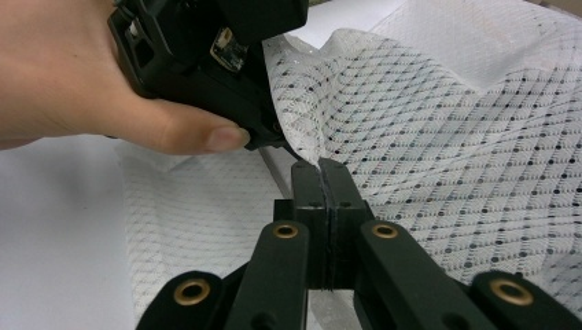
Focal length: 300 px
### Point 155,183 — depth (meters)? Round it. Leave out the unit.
0.21

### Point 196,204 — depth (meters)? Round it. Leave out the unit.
0.20

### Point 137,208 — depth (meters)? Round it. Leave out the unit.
0.20

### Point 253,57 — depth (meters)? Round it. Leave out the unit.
0.15

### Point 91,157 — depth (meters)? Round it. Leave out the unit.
0.22

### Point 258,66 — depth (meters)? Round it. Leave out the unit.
0.15

